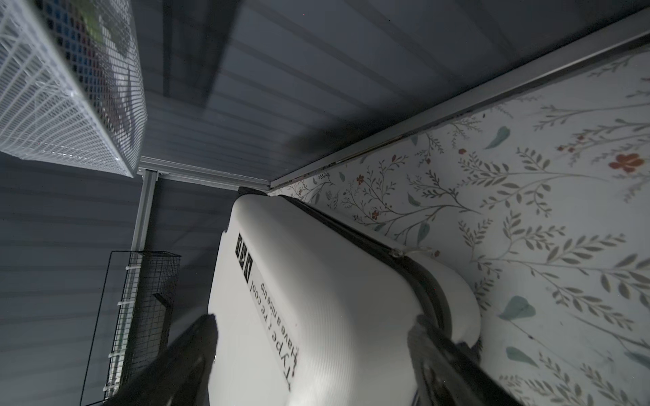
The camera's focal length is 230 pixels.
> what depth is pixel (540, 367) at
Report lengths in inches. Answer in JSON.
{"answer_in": 8.0}
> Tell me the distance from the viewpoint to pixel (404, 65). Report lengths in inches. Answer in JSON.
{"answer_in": 10.8}
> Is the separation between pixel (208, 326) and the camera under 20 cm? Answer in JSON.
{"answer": true}
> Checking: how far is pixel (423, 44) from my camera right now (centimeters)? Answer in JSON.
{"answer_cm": 24.4}
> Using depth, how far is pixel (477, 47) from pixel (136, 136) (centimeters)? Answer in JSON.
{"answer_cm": 42.1}
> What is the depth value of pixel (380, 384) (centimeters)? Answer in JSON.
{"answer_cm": 14.6}
